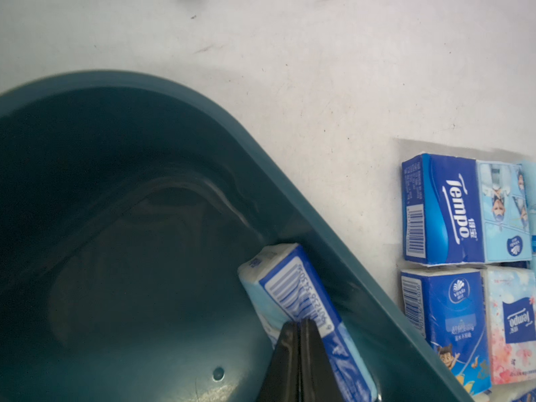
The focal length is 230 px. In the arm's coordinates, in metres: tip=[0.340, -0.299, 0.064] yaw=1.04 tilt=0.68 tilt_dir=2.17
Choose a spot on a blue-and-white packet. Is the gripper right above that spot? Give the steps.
Blue-and-white packet: pixel (295, 288)
Where the gripper would land: (269, 300)
Offset right in the picture ~ 0.000 m
Offset up in the picture ~ 0.016 m
Picture right, in the arm's axes = (cos(yaw), sin(yaw)) = (cos(1.04), sin(1.04)) = (0.506, 0.862)
Picture up, in the arm's axes = (-sin(yaw), cos(yaw)) = (-0.862, 0.506)
Move = offset right * picture right + offset up * picture up = 0.000 * (0.506, 0.862) + 0.016 * (-0.862, 0.506) = (-0.014, 0.008) m
New position = tip + move = (0.340, -0.299) + (-0.014, 0.008) = (0.326, -0.291) m
Distance to move = sqrt((-0.014)**2 + 0.008**2) = 0.016 m
Lined up (within 0.02 m)? 0.016 < 0.02, so yes
